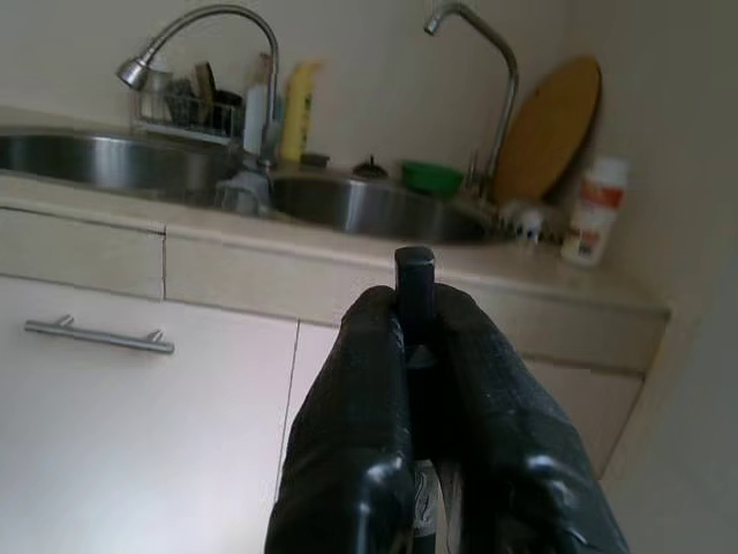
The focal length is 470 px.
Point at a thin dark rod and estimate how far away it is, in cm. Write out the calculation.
Position in the image: (414, 277)
Endpoints: (414, 246), (414, 341)
Size in pixels = 341 - 246 = 95 px
Actual size ≈ 1.7 cm
Depth = focal length × actual size / size in pixels = 470 × 1.7 / 95 = 8.4 cm
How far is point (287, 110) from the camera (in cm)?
90.8
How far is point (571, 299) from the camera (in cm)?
48.1
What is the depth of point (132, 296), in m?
0.486
